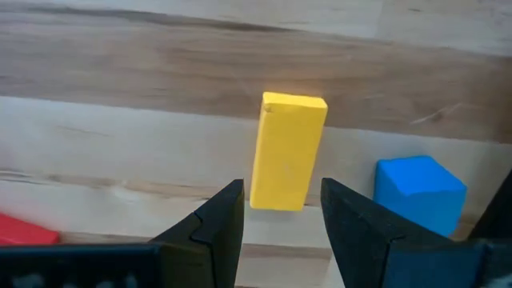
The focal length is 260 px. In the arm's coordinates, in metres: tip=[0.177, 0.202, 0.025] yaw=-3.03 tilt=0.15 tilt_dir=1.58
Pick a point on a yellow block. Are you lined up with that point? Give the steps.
Yellow block: at (286, 152)
Where the gripper would land: (283, 163)
Offset right in the picture ≈ 0.002 m
Offset up in the picture ≈ 0.006 m
Picture right, in the arm's axes = (cos(yaw), sin(yaw)) = (cos(-3.03), sin(-3.03)) = (-0.994, -0.111)
Picture up, in the arm's axes = (-sin(yaw), cos(yaw)) = (0.111, -0.994)
Move = offset right × picture right + offset up × picture up = 0.002 × (-0.994, -0.111) + 0.006 × (0.111, -0.994) = (-0.001, -0.006) m
New position = tip + move = (0.177, 0.202) + (-0.001, -0.006) = (0.176, 0.196) m
Length of the move = √((-0.001)² + (-0.006)²) = 0.006 m
Lined up (within 0.02 m)? 0.006 < 0.02, so yes
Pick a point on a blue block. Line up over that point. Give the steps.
Blue block: at (420, 192)
Where the gripper would land: (283, 163)
Offset right in the picture ≈ 0.063 m
Offset up in the picture ≈ -0.007 m
Picture right, in the arm's axes = (cos(yaw), sin(yaw)) = (cos(-3.03), sin(-3.03)) = (-0.994, -0.111)
Picture up, in the arm's axes = (-sin(yaw), cos(yaw)) = (0.111, -0.994)
Move = offset right × picture right + offset up × picture up = 0.063 × (-0.994, -0.111) + (-0.007) × (0.111, -0.994) = (-0.063, 0.000) m
New position = tip + move = (0.177, 0.202) + (-0.063, 0.000) = (0.114, 0.202) m
Length of the move = √((-0.063)² + 0.000²) = 0.063 m
Lined up to begin with (within 0.02 m)? 0.063 ≥ 0.02, so no
